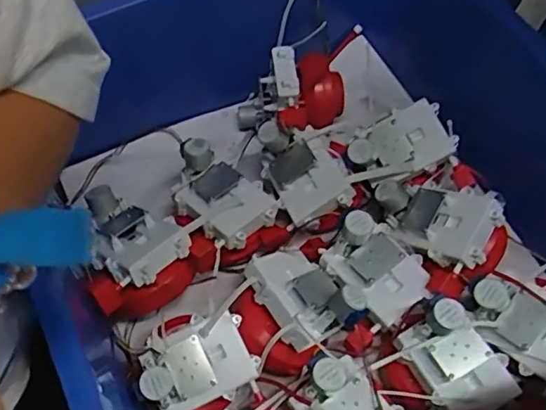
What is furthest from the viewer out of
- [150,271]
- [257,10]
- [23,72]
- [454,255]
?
[257,10]

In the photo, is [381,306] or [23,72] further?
[381,306]

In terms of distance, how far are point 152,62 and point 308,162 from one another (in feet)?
0.844

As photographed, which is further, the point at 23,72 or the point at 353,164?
the point at 353,164

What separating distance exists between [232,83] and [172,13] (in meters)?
0.100

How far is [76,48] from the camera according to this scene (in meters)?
0.270

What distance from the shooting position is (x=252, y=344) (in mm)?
454

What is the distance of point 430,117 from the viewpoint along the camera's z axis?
52.0 cm

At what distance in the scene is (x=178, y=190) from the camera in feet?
1.643

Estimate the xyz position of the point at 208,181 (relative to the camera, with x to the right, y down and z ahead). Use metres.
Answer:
(-0.059, -0.021, 0.495)

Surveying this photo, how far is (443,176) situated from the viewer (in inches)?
21.01

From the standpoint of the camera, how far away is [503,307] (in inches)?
17.90

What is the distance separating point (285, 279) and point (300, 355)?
0.206ft

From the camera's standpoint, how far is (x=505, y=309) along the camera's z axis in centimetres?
45.9

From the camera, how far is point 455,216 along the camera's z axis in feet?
1.605

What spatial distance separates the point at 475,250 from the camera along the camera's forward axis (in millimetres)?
468

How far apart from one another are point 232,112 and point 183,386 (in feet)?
1.019

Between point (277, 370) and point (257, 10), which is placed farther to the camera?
point (257, 10)

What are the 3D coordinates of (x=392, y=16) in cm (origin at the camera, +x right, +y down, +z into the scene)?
(13.2, -21.0, 62.5)

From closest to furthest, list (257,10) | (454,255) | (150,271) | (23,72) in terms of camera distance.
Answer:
1. (23,72)
2. (150,271)
3. (454,255)
4. (257,10)

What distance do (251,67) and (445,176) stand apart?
0.745 feet

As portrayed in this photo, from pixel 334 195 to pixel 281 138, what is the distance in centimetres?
7.0

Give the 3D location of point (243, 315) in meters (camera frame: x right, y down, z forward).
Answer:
(-0.025, 0.092, 0.459)
